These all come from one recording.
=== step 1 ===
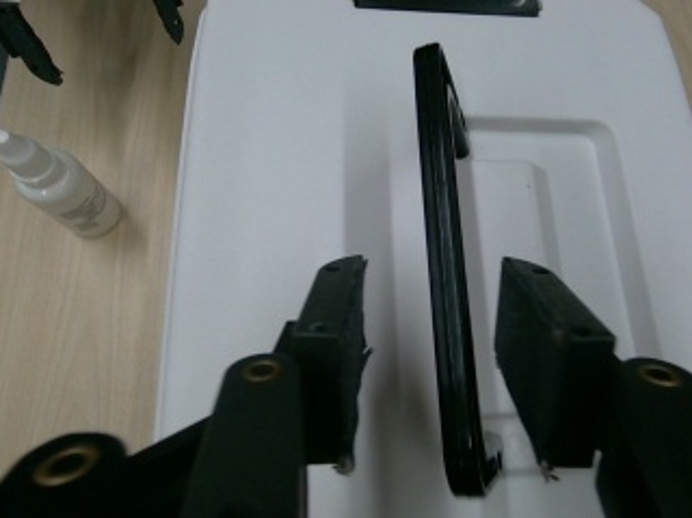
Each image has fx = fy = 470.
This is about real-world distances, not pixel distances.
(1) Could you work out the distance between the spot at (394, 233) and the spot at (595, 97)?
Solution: 9.1 cm
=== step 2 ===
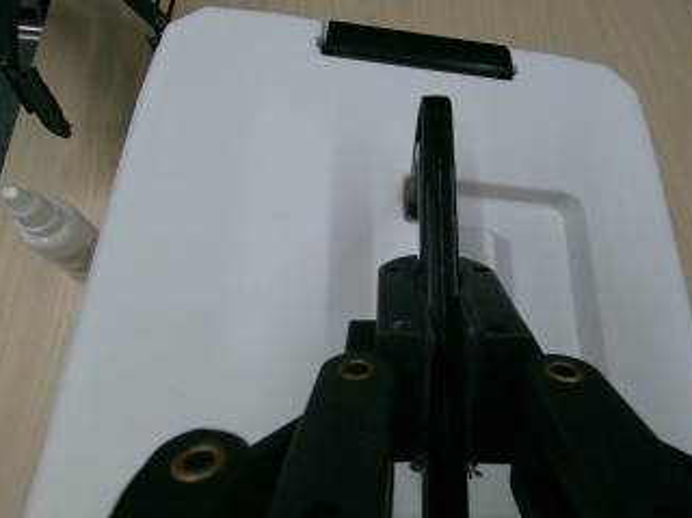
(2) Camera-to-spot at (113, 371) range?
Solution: 10.0 cm
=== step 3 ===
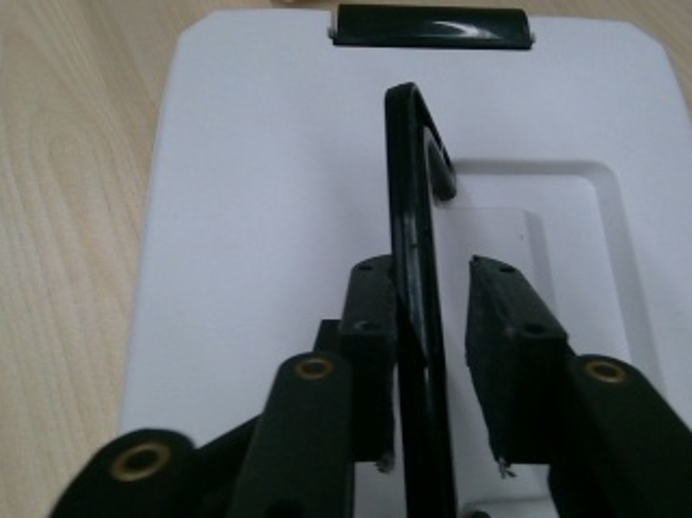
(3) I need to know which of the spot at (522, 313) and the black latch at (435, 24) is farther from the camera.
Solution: The black latch at (435, 24)
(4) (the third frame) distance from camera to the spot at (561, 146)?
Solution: 14.2 cm
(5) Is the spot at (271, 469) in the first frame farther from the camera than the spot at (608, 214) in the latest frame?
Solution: No
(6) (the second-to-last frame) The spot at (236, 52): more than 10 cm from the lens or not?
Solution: Yes
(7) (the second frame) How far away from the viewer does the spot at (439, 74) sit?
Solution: 16.1 cm
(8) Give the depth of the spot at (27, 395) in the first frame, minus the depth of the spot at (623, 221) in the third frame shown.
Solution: 12.9 cm
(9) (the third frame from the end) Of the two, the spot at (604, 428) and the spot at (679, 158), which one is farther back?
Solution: The spot at (679, 158)
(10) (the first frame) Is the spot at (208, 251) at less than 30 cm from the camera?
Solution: Yes
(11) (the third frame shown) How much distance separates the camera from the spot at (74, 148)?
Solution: 17.5 cm
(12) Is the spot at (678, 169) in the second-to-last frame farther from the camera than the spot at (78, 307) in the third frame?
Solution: Yes
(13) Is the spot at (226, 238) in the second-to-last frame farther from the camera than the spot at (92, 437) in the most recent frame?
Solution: No
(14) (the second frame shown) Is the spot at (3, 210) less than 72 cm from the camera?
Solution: Yes
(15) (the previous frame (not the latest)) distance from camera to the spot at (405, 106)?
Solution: 15.5 cm
